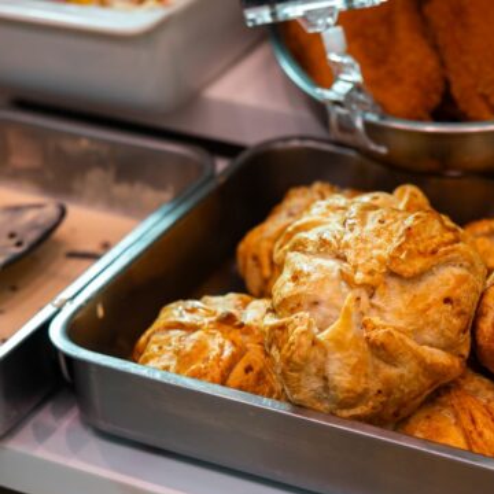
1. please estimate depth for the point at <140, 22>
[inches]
The depth is 37.3 in.
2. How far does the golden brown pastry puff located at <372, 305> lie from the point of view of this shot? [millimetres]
Estimated at 732 mm.
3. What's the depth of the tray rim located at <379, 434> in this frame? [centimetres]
It's roughly 71.7 cm from the lens.
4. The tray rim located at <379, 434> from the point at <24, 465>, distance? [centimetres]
Straight line: 19.9 cm.
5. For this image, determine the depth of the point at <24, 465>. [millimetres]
799 mm.
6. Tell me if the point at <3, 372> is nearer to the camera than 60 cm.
no
